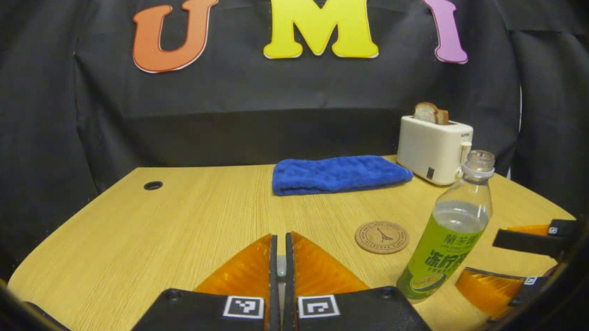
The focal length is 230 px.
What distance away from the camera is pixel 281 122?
2.005 feet

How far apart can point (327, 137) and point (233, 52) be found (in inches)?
15.28

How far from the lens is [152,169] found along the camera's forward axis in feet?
1.971

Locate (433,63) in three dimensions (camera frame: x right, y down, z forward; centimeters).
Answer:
(46.0, -35.7, 55.7)

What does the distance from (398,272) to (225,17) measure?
770 millimetres

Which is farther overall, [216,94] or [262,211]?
[216,94]

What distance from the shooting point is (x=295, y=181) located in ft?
1.532

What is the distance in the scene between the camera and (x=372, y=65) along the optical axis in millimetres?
571

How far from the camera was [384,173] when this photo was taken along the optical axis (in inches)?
19.20

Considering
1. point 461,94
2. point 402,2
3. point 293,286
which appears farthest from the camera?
point 461,94

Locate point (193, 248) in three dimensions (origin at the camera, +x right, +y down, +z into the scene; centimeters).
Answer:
(-14.9, 14.7, 29.7)

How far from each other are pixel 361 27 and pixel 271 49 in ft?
0.925

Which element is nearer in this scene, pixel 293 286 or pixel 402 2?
pixel 293 286

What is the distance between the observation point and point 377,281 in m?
0.235

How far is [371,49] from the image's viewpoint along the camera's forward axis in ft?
1.812

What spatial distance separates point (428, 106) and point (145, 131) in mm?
798

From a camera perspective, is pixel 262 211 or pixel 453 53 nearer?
pixel 262 211

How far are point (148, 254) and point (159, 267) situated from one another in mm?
39

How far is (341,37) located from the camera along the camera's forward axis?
540 mm

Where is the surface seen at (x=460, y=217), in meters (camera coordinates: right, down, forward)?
(0.122, 0.047, 0.129)

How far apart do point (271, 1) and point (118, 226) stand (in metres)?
0.756

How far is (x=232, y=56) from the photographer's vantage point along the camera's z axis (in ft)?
1.780

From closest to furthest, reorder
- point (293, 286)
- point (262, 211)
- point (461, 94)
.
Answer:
point (293, 286) < point (262, 211) < point (461, 94)
